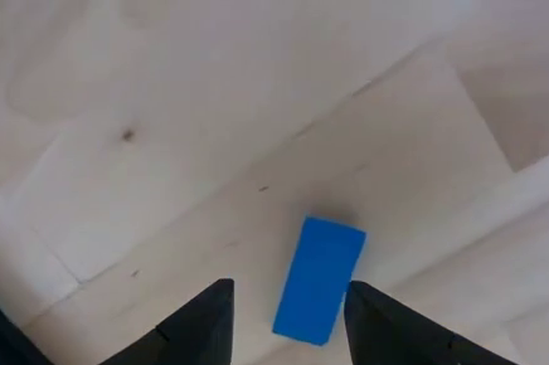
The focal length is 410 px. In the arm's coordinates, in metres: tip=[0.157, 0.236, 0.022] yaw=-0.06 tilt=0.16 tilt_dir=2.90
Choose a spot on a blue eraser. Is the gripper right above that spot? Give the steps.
Blue eraser: pixel (330, 243)
Going straight down, the gripper lands at: (296, 268)
Error right in the image ≈ 0.011 m
Error up in the image ≈ 0.009 m
Image right, in the arm's axes = (cos(yaw), sin(yaw)) = (cos(-0.06), sin(-0.06)) = (0.998, -0.060)
Image up, in the arm's axes = (-sin(yaw), cos(yaw)) = (0.060, 0.998)
Move = error right × image right + error up × image up = 0.011 × (0.998, -0.060) + 0.009 × (0.060, 0.998) = (0.012, 0.008) m
New position = tip + move = (0.157, 0.236) + (0.012, 0.008) = (0.169, 0.244) m
Length of the move = √(0.012² + 0.008²) = 0.014 m
Lined up (within 0.02 m)? 0.014 < 0.02, so yes
